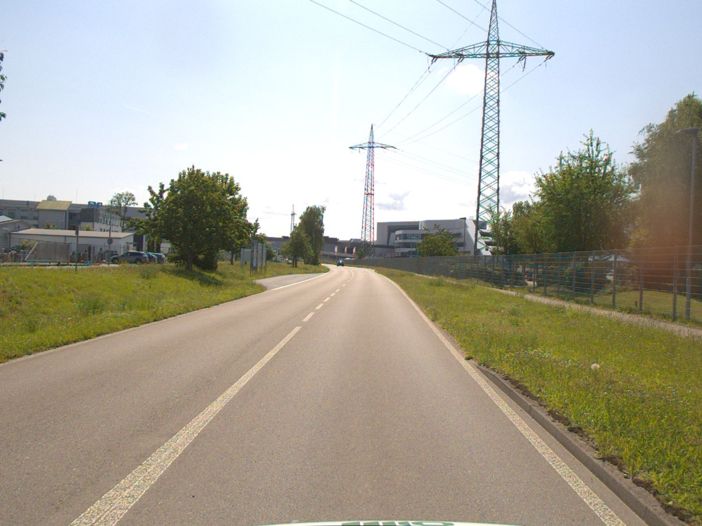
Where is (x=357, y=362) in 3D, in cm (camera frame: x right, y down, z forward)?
(10, 145, 1084)

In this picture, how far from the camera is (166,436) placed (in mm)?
6084

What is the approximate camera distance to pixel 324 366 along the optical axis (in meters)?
10.4

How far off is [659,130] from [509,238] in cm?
1809

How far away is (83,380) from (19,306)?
1004 centimetres

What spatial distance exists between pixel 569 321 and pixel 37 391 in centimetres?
1374

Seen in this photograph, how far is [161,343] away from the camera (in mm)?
13042

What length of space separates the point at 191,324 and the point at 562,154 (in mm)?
28350

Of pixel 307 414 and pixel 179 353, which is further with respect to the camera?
pixel 179 353

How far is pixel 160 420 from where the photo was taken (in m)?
6.83

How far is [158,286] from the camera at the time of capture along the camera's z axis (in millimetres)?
29196

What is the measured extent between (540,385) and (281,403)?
9.51 ft

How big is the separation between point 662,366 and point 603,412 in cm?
421

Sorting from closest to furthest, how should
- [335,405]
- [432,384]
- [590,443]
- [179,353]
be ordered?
1. [590,443]
2. [335,405]
3. [432,384]
4. [179,353]

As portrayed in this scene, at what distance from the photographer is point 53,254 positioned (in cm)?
7260

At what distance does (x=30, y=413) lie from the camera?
701 cm

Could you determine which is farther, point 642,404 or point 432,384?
point 432,384

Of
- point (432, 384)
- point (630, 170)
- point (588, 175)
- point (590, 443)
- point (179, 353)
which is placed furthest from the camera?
point (588, 175)

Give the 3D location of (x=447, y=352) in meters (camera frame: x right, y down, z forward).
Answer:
(1.67, 1.48, 12.27)

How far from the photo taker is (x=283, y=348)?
12.4m

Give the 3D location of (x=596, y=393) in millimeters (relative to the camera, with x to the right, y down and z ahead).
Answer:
(2558, 1303, 7365)

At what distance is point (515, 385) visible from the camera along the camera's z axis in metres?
8.34

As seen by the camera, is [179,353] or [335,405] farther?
[179,353]
